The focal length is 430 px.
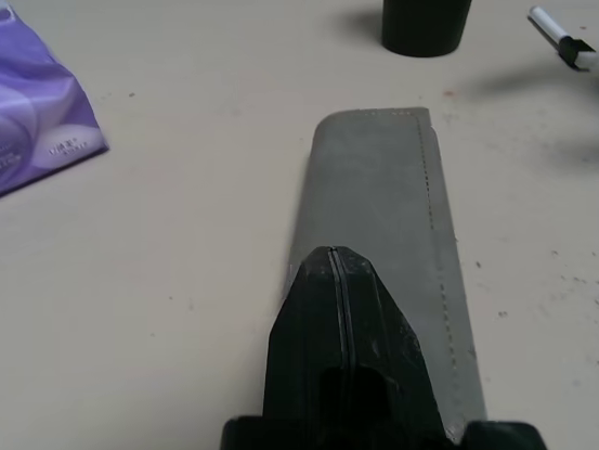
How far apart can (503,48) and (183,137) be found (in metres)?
0.250

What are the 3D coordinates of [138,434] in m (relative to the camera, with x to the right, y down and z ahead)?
(-0.049, 0.064, 0.128)

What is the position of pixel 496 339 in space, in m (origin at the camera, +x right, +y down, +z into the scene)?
(0.067, 0.039, 0.146)

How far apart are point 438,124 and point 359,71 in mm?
83

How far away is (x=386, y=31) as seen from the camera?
1.043ft

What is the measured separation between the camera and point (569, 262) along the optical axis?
169mm

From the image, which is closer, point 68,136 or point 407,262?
point 407,262

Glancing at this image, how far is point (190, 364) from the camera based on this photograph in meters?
0.143

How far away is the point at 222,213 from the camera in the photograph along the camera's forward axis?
0.197 metres

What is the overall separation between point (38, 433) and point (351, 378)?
0.362 feet

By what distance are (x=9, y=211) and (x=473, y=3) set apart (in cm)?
41.5

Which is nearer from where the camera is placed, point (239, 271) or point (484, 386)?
point (484, 386)

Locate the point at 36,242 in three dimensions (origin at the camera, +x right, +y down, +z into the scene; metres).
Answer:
(-0.119, 0.008, 0.187)

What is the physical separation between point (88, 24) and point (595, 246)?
441mm

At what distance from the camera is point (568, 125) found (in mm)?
240

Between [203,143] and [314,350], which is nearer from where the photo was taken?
[314,350]

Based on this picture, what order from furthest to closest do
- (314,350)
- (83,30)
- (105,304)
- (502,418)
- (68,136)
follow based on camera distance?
(83,30) > (68,136) > (105,304) > (502,418) > (314,350)

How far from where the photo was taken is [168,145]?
240 millimetres

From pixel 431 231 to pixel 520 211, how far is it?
76 millimetres

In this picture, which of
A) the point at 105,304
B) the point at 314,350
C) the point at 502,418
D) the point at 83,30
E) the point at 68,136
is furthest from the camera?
the point at 83,30

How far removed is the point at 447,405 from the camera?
0.339 feet

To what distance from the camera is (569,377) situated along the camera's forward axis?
13.6cm

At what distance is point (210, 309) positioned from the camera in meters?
0.159
